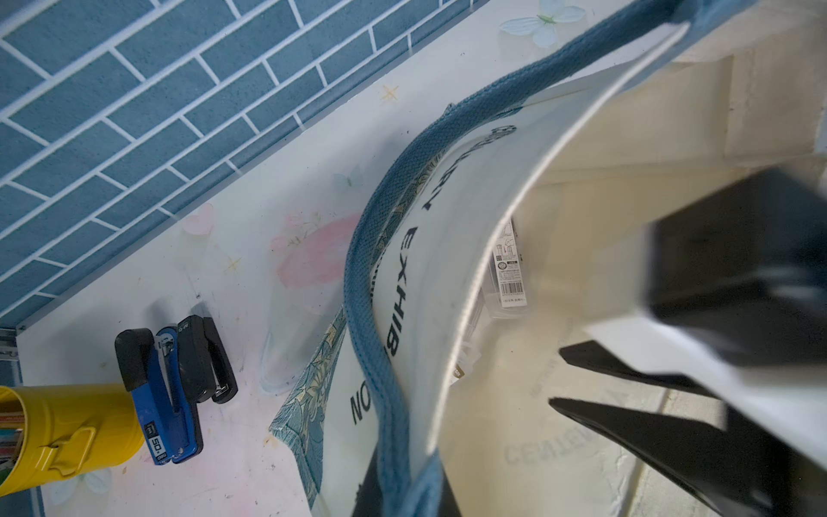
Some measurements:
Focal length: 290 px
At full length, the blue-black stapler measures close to 15.1 cm.
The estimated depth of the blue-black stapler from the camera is 35.3 cm.
